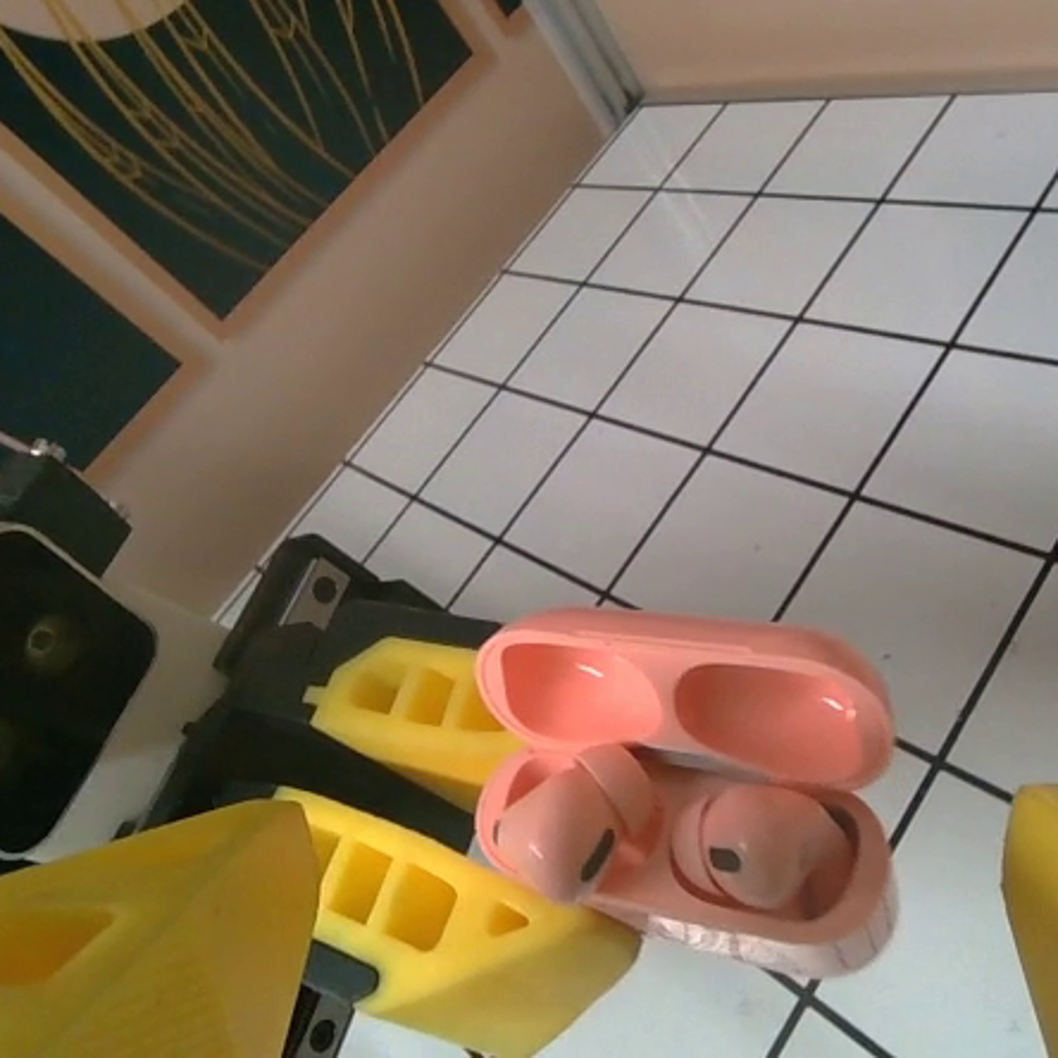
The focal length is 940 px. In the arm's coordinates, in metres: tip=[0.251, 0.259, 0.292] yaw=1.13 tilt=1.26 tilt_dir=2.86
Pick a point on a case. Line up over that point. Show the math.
Case: pixel (682, 701)
Going straight down, the gripper lands at: (788, 948)
Error right in the picture ≈ -0.006 m
Error up in the picture ≈ 0.028 m
Picture right, in the arm's axes = (cos(yaw), sin(yaw)) = (cos(1.13), sin(1.13)) = (0.427, 0.904)
Picture up, in the arm's axes = (-sin(yaw), cos(yaw)) = (-0.904, 0.427)
Move = error right × picture right + error up × picture up = -0.006 × (0.427, 0.904) + 0.028 × (-0.904, 0.427) = (-0.028, 0.007) m
Goal = tip + move = (0.251, 0.259) + (-0.028, 0.007) = (0.223, 0.266) m
Length of the move = √((-0.028)² + 0.007²) = 0.029 m
Already lined up (within 0.02 m)? 0.029 ≥ 0.02, so no
